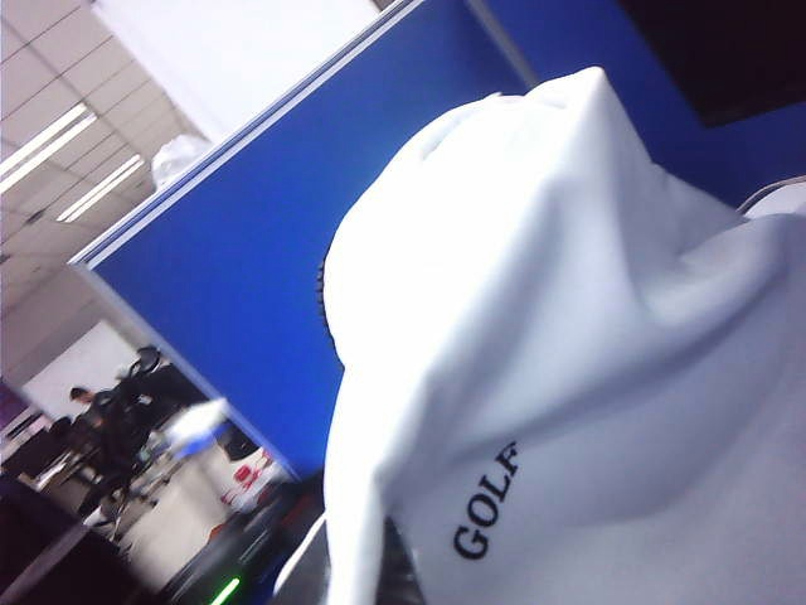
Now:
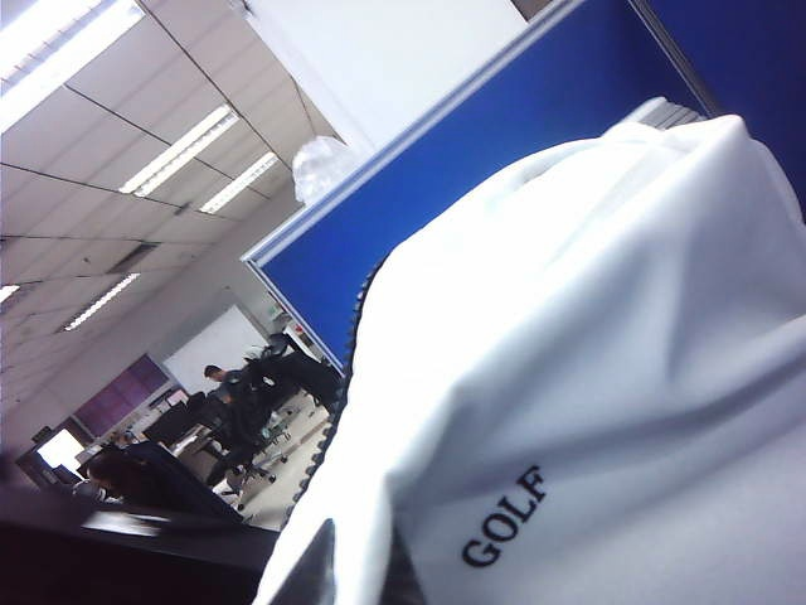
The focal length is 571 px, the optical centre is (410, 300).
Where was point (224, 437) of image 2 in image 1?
[96, 463]
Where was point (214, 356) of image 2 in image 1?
[81, 376]
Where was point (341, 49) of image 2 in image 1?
[200, 44]
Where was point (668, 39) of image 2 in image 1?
[502, 37]
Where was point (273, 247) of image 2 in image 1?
[106, 247]
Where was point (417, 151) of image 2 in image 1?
[264, 144]
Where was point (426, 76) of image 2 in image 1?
[292, 74]
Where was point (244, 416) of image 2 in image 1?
[119, 439]
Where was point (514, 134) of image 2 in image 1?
[363, 127]
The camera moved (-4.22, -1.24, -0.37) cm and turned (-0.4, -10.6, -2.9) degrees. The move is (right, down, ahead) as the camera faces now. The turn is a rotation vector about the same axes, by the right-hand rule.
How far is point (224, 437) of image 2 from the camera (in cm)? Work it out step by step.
In image 1: (96, 463)
Lens distortion: small
Without the rotation = (96, 463) rotated by (0.4, 10.6, 2.9) degrees = (216, 434)
Shift in x = 216 − 224 = -8 px, too small to triangulate
Depth by eye ≈ 350.3 cm
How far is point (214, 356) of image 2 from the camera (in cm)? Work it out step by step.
In image 1: (81, 376)
Lens distortion: small
Without the rotation = (81, 376) rotated by (0.4, 10.6, 2.9) degrees = (207, 353)
Shift in x = 207 − 214 = -7 px, too small to triangulate
Depth by eye ≈ 400.4 cm
